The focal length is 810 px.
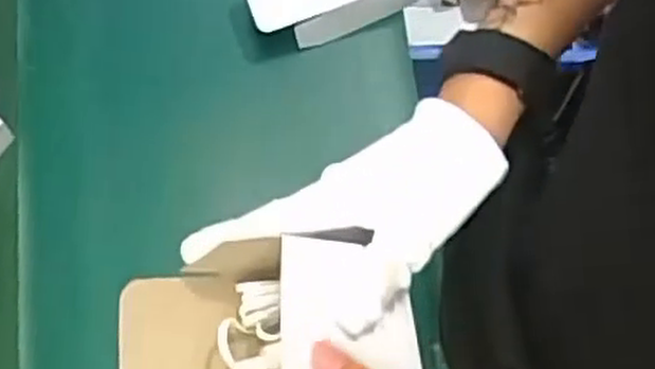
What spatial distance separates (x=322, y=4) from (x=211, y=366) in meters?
0.393

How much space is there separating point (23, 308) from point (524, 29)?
0.518m

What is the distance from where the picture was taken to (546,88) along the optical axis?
39.5 cm

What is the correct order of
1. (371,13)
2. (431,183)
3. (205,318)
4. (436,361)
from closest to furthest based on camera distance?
(205,318), (431,183), (436,361), (371,13)

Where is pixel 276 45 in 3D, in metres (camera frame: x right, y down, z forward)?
(-0.044, -0.121, 0.692)

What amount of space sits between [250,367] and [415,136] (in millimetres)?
142

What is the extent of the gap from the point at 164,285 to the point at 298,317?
0.211ft

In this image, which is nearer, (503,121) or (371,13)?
(503,121)

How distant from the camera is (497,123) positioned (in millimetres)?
403

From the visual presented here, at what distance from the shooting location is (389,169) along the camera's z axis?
0.406 metres

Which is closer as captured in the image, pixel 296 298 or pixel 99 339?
pixel 296 298

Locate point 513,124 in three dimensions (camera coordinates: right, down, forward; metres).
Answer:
(0.091, -0.030, 0.403)

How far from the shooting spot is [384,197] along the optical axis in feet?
1.302

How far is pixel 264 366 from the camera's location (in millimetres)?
362

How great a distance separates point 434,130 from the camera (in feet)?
1.329

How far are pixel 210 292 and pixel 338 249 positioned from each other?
2.52 inches

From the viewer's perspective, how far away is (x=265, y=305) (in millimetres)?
373

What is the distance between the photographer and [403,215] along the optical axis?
39.0 cm

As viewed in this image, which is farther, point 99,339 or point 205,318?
point 99,339

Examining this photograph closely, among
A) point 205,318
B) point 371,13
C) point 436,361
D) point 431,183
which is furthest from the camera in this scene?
point 371,13

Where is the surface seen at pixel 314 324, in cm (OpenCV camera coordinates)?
(-0.6, 6.3, 36.9)

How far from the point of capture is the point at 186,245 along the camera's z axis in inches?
14.06

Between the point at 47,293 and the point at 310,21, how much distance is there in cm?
34.1
